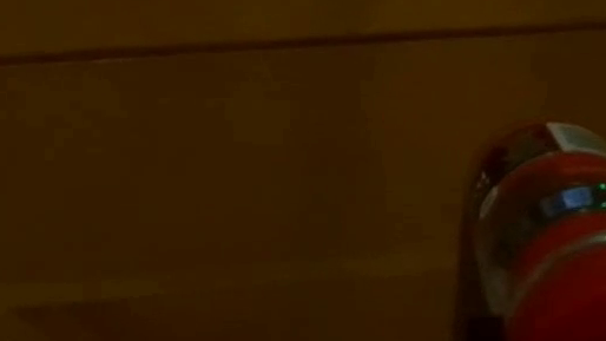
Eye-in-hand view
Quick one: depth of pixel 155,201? 301 mm
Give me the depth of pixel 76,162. 299 mm
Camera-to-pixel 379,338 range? 309 mm
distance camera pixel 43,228 308 mm
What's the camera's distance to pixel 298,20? 277 mm
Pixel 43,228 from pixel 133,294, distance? 36 mm
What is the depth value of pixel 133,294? 312 mm
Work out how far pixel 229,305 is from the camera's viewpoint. 311 mm
